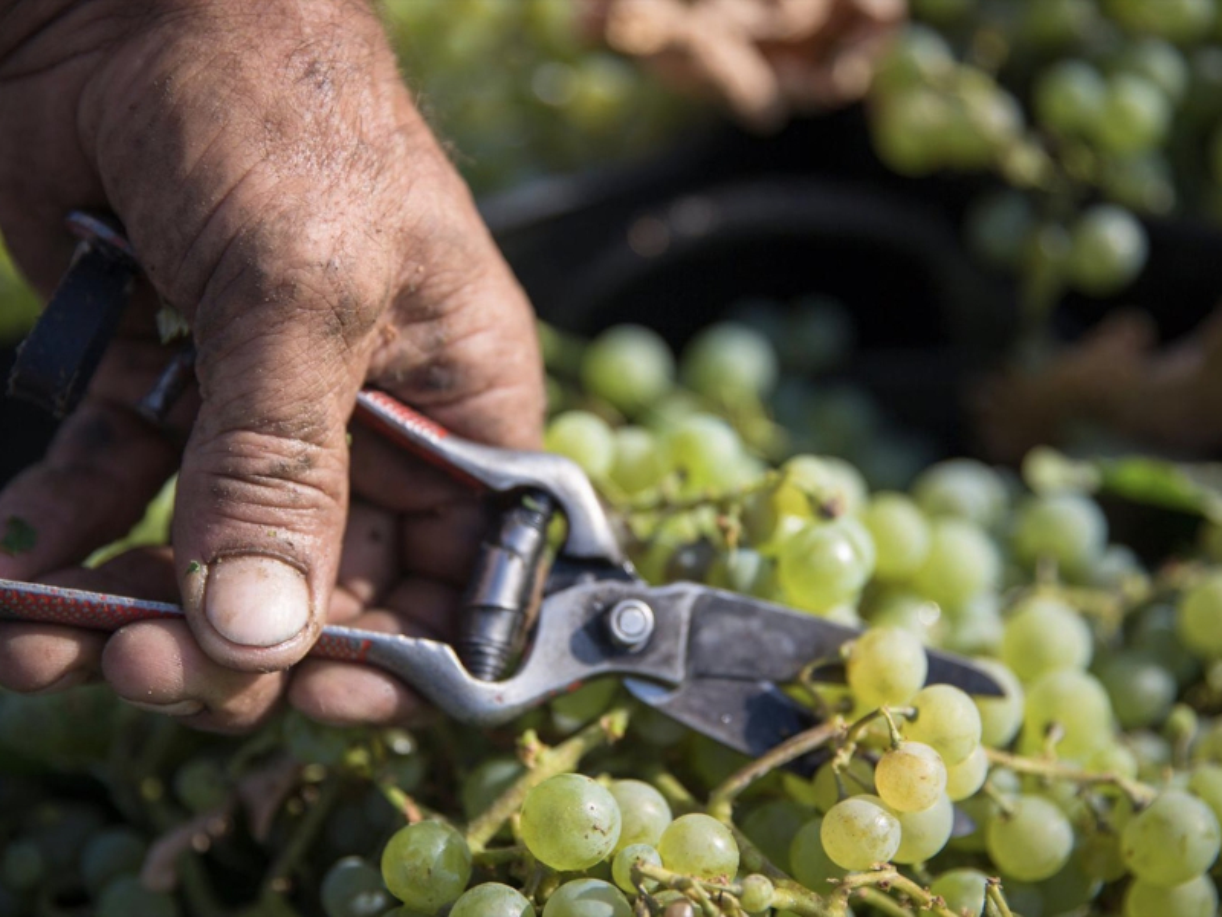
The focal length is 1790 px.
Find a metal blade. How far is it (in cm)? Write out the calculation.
Pixel: (793, 644)
Endpoints: (692, 628), (1001, 686)
Apparent span = √((1001 - 692)² + (686 - 628)²) = 314 px
True span ≈ 5.2 cm
Depth = focal length × true span / apparent span = 1790 × 5.2 / 314 = 29.6 cm
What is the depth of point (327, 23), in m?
0.287
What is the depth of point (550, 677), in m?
0.289
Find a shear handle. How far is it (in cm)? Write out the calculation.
Pixel: (501, 471)
Endpoints: (358, 398), (623, 557)
Apparent span = √((623 - 358)² + (557 - 398)²) = 309 px
True span ≈ 5.2 cm
Depth = focal length × true span / apparent span = 1790 × 5.2 / 309 = 30.1 cm
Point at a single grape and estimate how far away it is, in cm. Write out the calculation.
Pixel: (570, 823)
Endpoints: (523, 810), (619, 833)
Apparent span = √((619 - 523)² + (833 - 810)²) = 99 px
True span ≈ 1.5 cm
Depth = focal length × true span / apparent span = 1790 × 1.5 / 99 = 27.1 cm
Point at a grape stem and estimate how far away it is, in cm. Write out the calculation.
Pixel: (1073, 775)
Endpoints: (986, 754), (1157, 795)
Apparent span = √((1157 - 986)² + (795 - 754)²) = 176 px
True span ≈ 2.9 cm
Depth = focal length × true span / apparent span = 1790 × 2.9 / 176 = 29.5 cm
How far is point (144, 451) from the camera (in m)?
0.319
